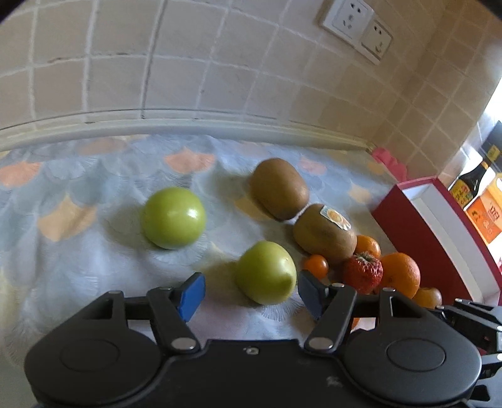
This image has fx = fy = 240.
Input: If the brown fruit at x=276, y=185 were pulled directly toward the small green fruit at x=173, y=216, would it move to the right or left in the image?
Options: left | right
Output: left
Input: To swap the places of the small green fruit at x=173, y=216 and the brown fruit at x=276, y=185, which way in the image must the small green fruit at x=173, y=216 move, left or right?
Options: right | left
Output: right
Input: Suppose the image is mirrored top-to-bottom; is the brown fruit at x=276, y=185 then positioned higher in it than the small orange cherry tomato at x=316, y=264?
Options: yes | no
Output: no
Input: After flipping this image so top swaps with bottom, is the patterned cloth at x=72, y=241 on the left or right?
Options: left | right
Output: left
